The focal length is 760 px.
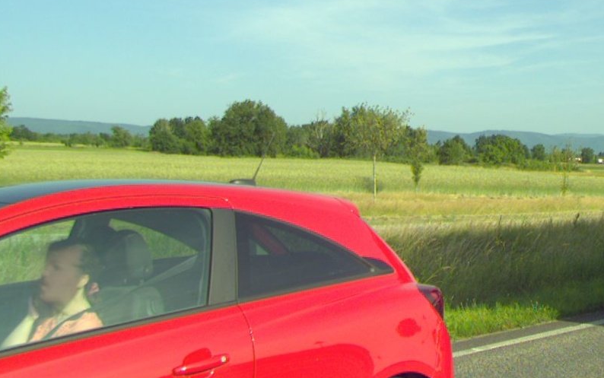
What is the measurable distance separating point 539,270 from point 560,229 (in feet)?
26.8

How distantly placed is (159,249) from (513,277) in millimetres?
9152

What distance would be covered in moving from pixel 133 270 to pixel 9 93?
24.1 metres

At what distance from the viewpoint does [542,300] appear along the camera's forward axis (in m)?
9.00

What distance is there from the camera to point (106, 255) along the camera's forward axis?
2.94m

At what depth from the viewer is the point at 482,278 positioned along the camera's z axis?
11.1 m

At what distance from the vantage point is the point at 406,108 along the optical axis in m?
32.6

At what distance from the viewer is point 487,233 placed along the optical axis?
17.9m

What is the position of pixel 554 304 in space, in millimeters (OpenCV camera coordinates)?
(2965, 1303, 8644)

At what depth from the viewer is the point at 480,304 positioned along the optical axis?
967cm

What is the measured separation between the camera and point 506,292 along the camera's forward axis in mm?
10705

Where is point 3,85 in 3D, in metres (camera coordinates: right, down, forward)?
(-9.87, -3.33, 26.10)

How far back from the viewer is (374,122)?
32.2m

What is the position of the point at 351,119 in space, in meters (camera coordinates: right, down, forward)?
(2.21, -2.89, 32.46)

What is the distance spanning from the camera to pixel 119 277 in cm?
394

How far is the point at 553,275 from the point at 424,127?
124 ft

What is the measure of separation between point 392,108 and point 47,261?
1205 inches
